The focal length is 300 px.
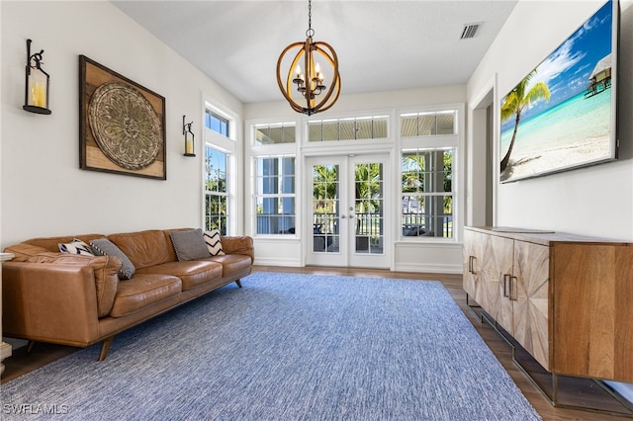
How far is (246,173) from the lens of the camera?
5.77m

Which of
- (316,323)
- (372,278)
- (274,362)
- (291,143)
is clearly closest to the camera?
(274,362)

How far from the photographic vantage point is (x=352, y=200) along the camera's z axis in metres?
5.50

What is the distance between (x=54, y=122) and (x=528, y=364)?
4.05 m

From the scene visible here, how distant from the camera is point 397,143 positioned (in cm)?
514

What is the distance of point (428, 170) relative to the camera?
5.11 meters

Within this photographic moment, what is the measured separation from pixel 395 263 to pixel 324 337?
3.02 m

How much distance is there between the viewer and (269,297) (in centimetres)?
349

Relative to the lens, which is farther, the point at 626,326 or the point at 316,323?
the point at 316,323

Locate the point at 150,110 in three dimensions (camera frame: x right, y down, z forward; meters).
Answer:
(-1.94, -1.17, 3.52)

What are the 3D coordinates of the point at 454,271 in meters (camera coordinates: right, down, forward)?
(2.25, 0.99, 4.91)

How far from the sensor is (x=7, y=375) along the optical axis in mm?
1861

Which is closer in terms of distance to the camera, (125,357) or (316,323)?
(125,357)

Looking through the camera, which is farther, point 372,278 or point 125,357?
point 372,278

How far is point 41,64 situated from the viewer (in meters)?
2.42

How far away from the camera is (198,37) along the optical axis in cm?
362

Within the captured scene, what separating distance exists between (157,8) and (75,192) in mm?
2038

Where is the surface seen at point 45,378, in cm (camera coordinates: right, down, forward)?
(-164, 101, 182)

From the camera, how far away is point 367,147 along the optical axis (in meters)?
5.26

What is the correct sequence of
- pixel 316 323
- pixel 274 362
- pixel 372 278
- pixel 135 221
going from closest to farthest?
pixel 274 362 < pixel 316 323 < pixel 135 221 < pixel 372 278

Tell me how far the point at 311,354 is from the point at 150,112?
10.5 ft

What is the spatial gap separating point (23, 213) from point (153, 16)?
2.37m

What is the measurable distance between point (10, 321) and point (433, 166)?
5285 millimetres
